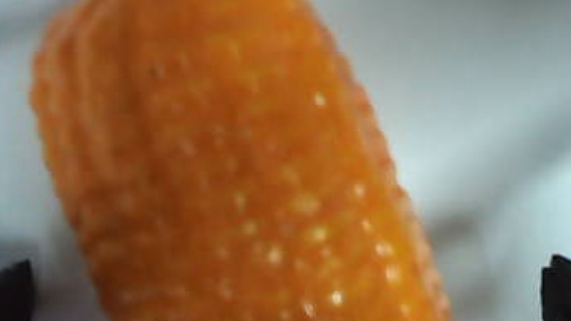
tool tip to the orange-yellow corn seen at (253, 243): 3 centimetres
